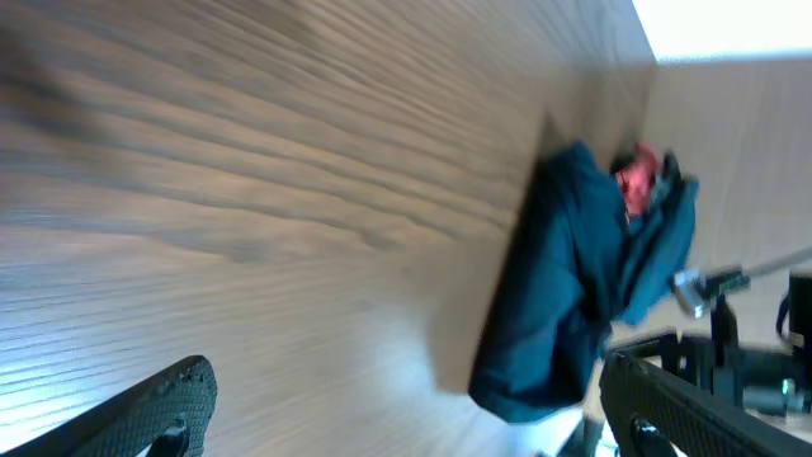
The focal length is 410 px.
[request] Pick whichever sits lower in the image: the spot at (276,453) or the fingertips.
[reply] the spot at (276,453)
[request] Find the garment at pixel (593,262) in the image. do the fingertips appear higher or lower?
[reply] lower
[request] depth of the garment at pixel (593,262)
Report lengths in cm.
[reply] ~41.5 centimetres
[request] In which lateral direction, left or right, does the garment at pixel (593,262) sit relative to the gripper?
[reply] right
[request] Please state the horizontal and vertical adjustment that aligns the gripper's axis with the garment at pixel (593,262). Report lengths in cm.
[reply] 18.5 centimetres to the right and 14.1 centimetres down
